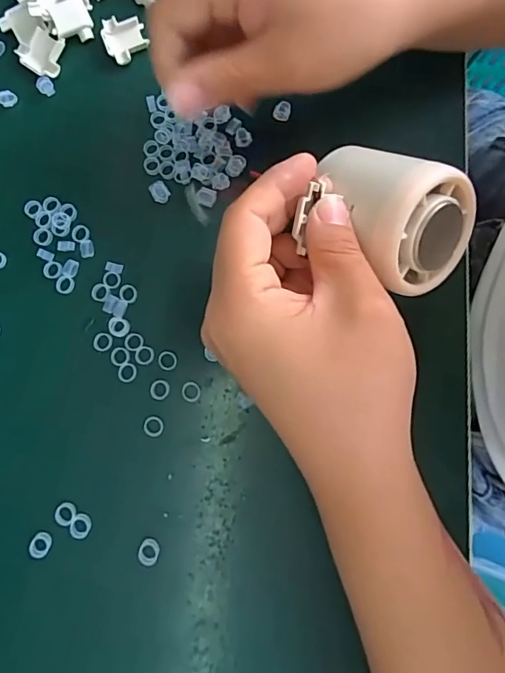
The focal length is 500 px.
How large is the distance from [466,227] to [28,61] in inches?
9.79

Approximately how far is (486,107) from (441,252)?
27.4 cm

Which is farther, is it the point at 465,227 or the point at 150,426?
the point at 150,426

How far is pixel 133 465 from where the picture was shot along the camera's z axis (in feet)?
0.836

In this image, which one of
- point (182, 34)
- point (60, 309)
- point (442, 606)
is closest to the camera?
point (182, 34)

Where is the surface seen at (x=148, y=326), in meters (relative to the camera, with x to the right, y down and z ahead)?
(-0.056, -0.008, 0.256)

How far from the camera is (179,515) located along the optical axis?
257 mm

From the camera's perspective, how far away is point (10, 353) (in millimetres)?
251

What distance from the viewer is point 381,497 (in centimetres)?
20.1

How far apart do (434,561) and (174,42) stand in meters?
0.216

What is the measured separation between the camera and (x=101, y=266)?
25.3 cm

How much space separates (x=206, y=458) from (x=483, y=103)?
1.213 ft

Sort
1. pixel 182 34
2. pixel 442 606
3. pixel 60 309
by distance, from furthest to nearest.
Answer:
pixel 60 309
pixel 442 606
pixel 182 34

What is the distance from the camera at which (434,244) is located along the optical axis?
22.0cm

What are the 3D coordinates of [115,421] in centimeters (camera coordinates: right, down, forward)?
(-7.0, 3.8, 25.5)

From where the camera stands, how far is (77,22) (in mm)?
247

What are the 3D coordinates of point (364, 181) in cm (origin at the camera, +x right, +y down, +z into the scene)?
(4.6, -6.7, 20.7)

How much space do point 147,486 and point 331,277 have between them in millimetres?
140

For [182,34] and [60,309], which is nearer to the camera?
[182,34]

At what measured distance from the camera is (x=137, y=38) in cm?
25.6

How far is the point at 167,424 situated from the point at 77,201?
0.126m

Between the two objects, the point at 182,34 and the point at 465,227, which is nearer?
the point at 182,34

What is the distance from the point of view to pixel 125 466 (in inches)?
10.04
